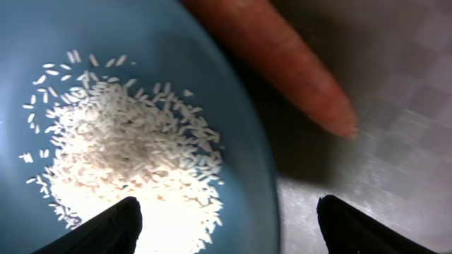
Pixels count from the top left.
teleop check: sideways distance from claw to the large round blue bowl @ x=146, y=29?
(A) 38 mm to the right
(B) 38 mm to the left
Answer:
B
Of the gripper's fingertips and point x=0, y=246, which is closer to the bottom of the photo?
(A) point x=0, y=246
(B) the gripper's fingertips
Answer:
A
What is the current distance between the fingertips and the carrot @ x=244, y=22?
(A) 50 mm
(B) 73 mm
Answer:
B
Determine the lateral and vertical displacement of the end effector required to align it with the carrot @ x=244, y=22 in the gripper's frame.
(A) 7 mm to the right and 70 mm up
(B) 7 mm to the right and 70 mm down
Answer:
A
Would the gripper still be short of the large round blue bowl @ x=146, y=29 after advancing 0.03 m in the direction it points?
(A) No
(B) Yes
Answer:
B
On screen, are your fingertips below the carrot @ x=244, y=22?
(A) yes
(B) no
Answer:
A
